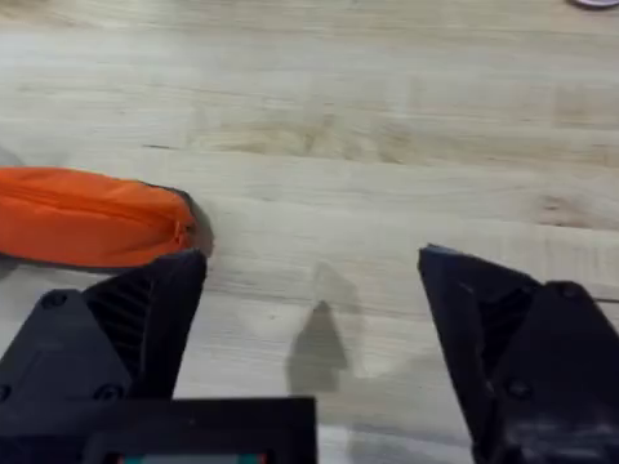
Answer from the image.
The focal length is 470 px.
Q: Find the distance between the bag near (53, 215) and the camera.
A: 35.4cm
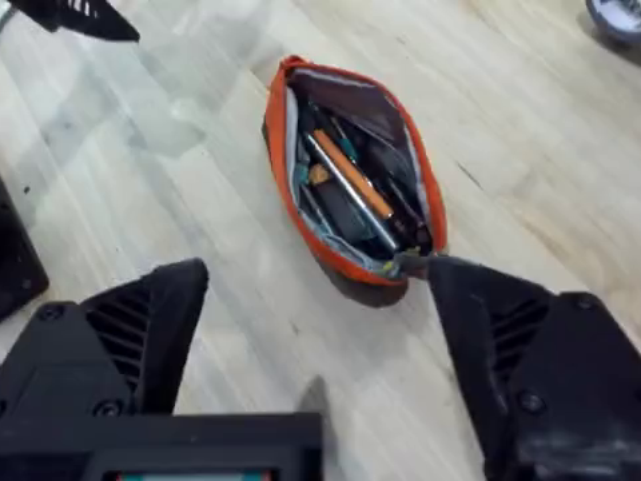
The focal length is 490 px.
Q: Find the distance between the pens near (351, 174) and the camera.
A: 41.9cm
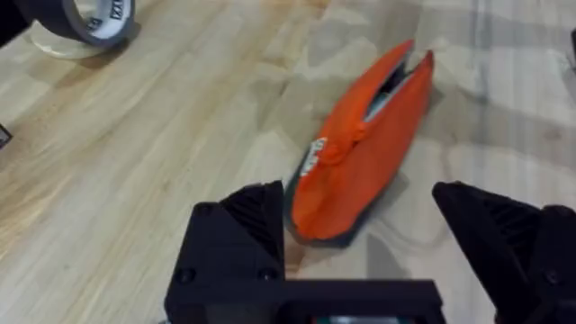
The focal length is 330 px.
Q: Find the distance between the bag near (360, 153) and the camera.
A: 25.5cm
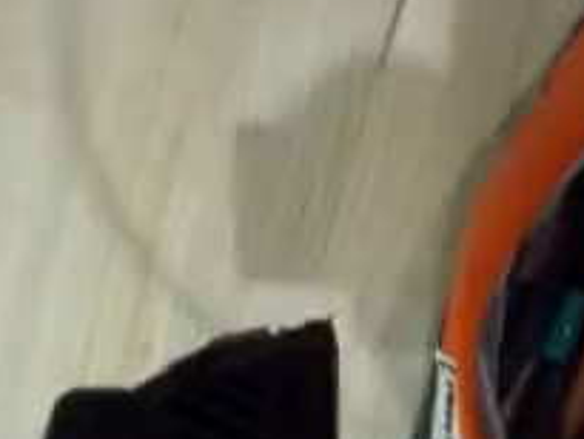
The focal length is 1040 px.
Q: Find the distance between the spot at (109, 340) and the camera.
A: 37.3cm
